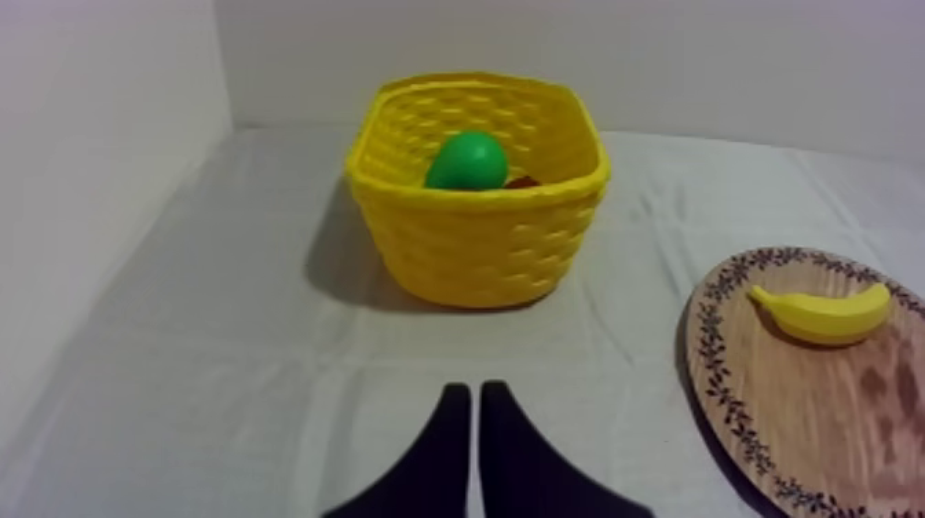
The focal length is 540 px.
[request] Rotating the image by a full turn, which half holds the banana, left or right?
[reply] right
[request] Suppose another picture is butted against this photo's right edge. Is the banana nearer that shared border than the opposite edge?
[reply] yes
